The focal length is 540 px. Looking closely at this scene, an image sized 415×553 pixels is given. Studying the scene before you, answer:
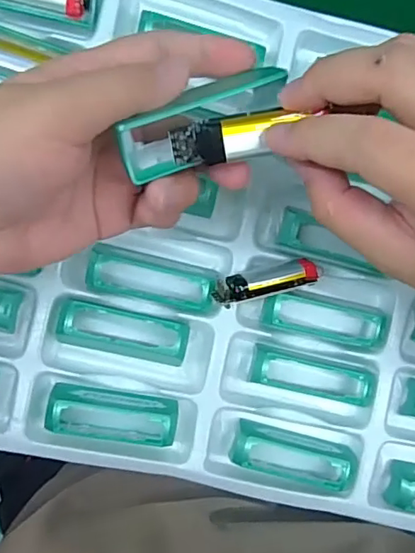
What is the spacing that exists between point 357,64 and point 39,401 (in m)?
0.262

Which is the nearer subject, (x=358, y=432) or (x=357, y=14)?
(x=358, y=432)

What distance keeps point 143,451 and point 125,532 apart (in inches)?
2.48

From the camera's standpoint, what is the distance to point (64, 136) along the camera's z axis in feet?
0.682

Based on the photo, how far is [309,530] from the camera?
29.5cm

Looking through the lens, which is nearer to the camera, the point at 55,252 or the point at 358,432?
the point at 55,252

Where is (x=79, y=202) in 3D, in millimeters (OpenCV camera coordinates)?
(-58, -33, 258)

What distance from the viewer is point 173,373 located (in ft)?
1.165

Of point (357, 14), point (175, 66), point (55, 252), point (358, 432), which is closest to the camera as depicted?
point (175, 66)

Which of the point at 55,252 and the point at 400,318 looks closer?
the point at 55,252

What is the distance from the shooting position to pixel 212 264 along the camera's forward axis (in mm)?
360

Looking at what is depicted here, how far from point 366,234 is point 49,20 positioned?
24.3 centimetres

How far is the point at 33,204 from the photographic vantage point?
22.5 cm

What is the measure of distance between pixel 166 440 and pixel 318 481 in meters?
0.104

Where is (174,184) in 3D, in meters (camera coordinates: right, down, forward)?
(-0.014, -0.040, 0.244)

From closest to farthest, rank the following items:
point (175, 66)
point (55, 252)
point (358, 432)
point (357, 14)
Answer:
point (175, 66), point (55, 252), point (358, 432), point (357, 14)

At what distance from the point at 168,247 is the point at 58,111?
16.0 cm

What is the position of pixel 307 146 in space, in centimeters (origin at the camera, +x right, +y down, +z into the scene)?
(3.8, -4.8, 20.4)

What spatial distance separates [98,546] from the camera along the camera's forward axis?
27.5 cm

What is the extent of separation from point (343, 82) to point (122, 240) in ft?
0.617

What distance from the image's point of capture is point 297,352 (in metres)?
0.350

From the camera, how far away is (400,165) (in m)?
0.183

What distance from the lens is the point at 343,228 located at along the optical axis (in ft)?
0.741
